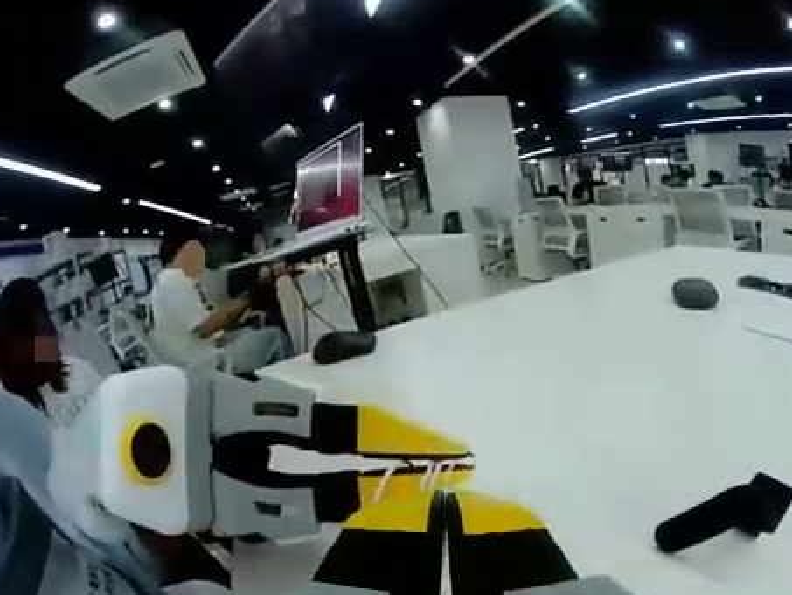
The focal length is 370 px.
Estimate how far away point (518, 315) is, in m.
0.586
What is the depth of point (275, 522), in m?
0.132
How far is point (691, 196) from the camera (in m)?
1.829
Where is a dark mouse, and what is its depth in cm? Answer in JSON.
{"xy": [340, 345], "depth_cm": 52.4}
